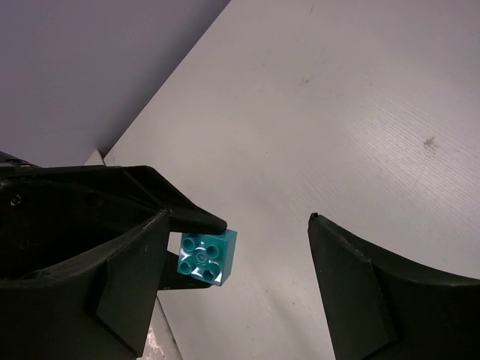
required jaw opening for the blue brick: 0.03 m
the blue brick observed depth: 0.18 m
